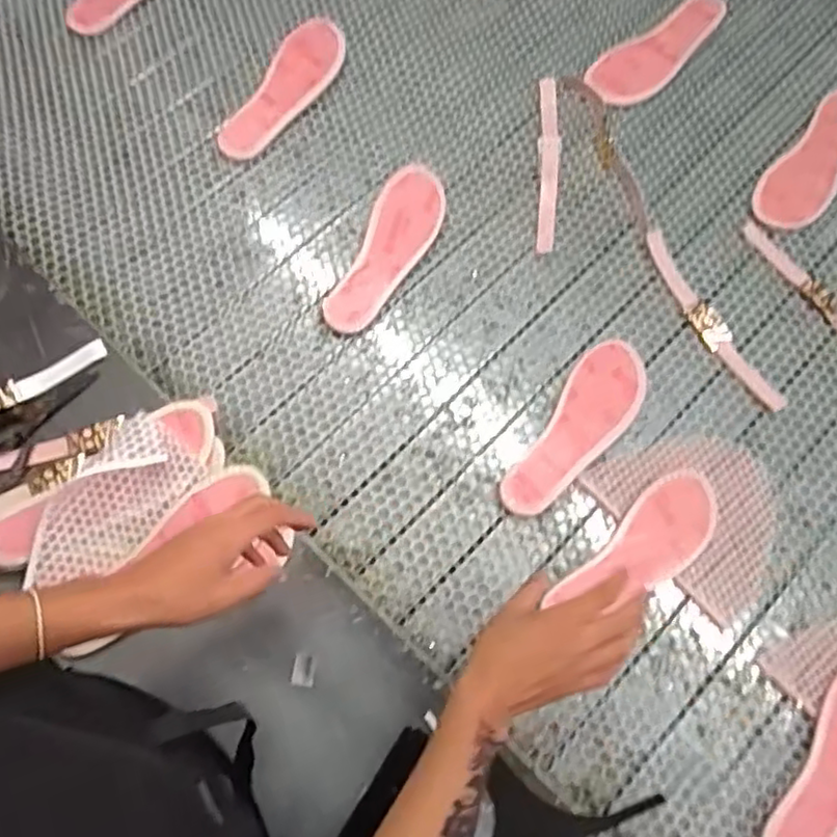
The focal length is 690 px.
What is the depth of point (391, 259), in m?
0.803
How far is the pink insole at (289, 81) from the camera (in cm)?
88.4
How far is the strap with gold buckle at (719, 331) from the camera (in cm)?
80.8
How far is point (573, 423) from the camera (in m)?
0.743
